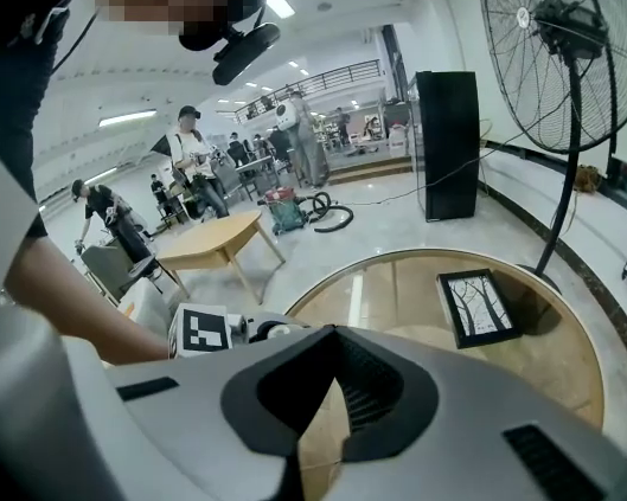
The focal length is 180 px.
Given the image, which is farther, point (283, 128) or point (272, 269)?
point (283, 128)

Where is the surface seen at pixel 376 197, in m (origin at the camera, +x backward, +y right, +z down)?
(-1.991, 0.738, -0.635)

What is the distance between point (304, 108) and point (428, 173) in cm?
228.4

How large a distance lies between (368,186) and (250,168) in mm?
2606

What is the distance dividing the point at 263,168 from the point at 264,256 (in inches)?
110.54

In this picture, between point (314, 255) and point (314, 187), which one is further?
point (314, 187)

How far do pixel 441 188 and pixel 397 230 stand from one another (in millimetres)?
464

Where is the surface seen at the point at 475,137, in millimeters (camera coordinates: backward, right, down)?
(-766, 1044, -739)

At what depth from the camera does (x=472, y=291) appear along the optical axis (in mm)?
251

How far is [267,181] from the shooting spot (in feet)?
12.591

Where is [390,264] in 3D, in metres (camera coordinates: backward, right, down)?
(-0.434, 0.197, 0.038)

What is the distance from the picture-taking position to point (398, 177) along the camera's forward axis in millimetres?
2375

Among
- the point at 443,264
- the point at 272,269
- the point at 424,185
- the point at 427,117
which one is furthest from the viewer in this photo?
the point at 272,269

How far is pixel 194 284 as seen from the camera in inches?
65.47

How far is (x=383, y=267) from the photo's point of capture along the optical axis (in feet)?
1.441

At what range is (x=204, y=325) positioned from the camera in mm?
198

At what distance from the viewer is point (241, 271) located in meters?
1.066

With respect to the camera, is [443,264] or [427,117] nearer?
[443,264]

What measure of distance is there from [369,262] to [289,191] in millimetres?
1535

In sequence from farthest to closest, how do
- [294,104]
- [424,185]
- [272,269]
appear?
1. [294,104]
2. [272,269]
3. [424,185]

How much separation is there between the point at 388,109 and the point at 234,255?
3.695 meters

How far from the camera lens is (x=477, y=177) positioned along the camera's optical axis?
914 mm

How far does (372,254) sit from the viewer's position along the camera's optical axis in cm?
120.2
